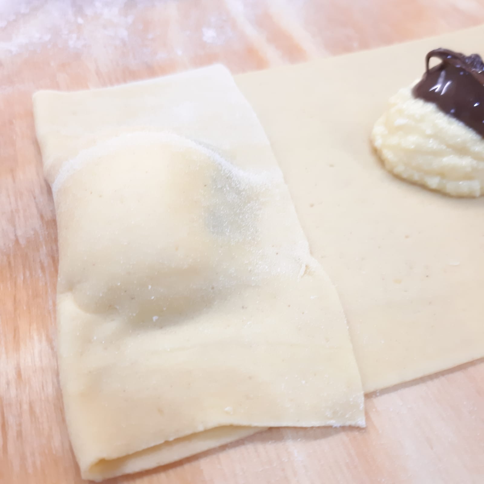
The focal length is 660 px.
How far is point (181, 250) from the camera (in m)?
0.206
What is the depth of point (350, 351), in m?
0.207
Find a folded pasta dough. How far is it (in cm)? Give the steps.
Location: (182, 278)
Edge pixels: (129, 86), (228, 440)
Apparent span = √((228 - 129)² + (440 - 86)²) = 368 px
True span ≈ 11.5 cm
Distance from the camera = focal length · true span / apparent span = 660 · 11.5 / 368 = 20.6 cm
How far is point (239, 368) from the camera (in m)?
0.201
